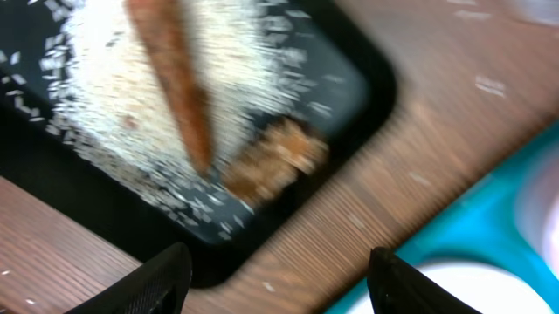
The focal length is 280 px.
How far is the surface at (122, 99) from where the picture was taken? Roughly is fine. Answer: 178 millimetres
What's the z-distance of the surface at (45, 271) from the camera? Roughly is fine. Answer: 225 millimetres
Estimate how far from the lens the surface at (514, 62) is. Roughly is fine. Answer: 184 millimetres
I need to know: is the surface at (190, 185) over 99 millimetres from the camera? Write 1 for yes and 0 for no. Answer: 1
